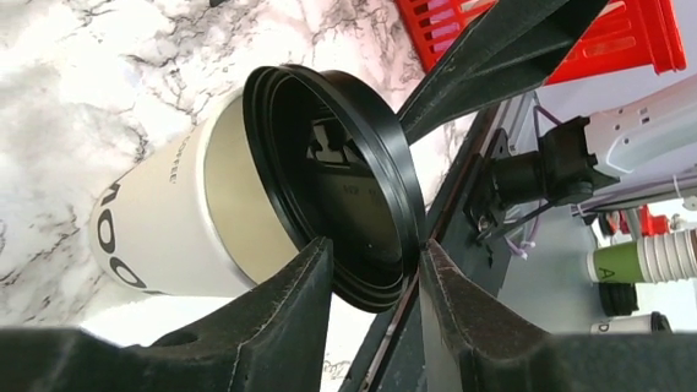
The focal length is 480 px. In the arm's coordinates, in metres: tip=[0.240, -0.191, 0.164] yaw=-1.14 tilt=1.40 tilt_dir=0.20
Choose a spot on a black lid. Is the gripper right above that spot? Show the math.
Black lid: pixel (331, 152)
Spot straight below the gripper: (374, 250)
Offset right in the picture ≈ -0.015 m
Offset up in the picture ≈ 0.030 m
Picture right, in the arm's axes = (cos(yaw), sin(yaw)) = (cos(-1.14), sin(-1.14)) = (0.418, -0.909)
Picture up, in the arm's axes = (-sin(yaw), cos(yaw)) = (0.909, 0.418)
Move = offset right × picture right + offset up × picture up = -0.015 × (0.418, -0.909) + 0.030 × (0.909, 0.418) = (0.021, 0.026) m
Target = tip + move = (0.240, -0.191) + (0.021, 0.026) = (0.261, -0.165) m
Distance to move = √(0.021² + 0.026²) = 0.033 m
Lined up (within 0.02 m)? 0.033 ≥ 0.02, so no
